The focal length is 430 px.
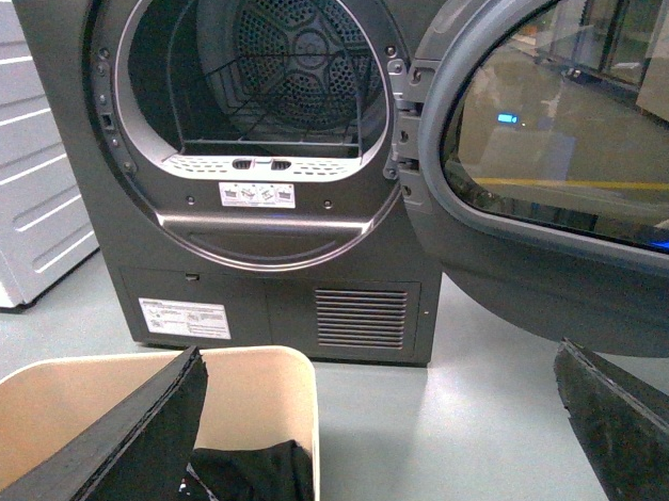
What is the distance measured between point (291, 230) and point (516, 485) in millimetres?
495

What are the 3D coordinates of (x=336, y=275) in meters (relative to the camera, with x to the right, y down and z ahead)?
(0.004, 0.042, 0.707)

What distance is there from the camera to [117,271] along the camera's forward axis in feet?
2.494

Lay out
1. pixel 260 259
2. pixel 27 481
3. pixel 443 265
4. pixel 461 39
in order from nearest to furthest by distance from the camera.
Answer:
pixel 27 481, pixel 461 39, pixel 443 265, pixel 260 259

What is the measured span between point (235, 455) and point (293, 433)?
7.9 centimetres

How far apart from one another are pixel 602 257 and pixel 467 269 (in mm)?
142

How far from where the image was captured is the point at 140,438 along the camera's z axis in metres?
0.071

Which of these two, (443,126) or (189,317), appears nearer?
(443,126)

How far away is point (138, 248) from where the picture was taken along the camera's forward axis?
2.410 ft

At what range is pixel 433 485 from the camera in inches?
23.11

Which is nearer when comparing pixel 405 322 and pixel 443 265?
pixel 443 265

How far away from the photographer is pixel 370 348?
775 mm

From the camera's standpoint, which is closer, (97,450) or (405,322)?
(97,450)

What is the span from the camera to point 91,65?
59.2 cm

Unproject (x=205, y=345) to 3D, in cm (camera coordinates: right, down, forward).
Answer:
(-25.3, 18.8, 82.9)

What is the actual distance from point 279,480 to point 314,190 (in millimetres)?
401

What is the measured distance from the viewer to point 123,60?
0.588m

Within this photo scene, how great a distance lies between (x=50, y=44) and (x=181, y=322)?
0.484 metres

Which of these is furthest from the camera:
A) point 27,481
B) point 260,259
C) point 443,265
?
point 260,259

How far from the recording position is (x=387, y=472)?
604mm

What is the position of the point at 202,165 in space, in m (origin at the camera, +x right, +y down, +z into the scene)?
(-0.214, -0.137, 0.691)

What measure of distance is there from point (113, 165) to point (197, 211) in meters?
0.148

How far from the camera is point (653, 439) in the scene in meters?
0.071
